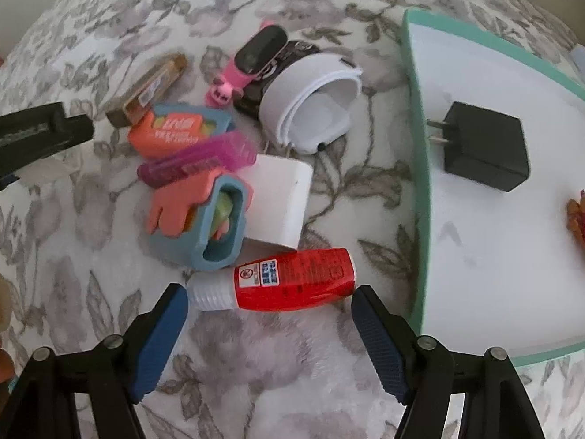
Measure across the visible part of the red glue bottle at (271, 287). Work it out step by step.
Physical size ≈ 2.5 cm
Edge pixels: (268, 257), (275, 311)
Size in the image = √((275 - 268)² + (311 - 257)²) = 54 px
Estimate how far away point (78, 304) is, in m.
0.156
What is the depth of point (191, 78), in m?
0.187
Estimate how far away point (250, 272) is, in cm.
12.2
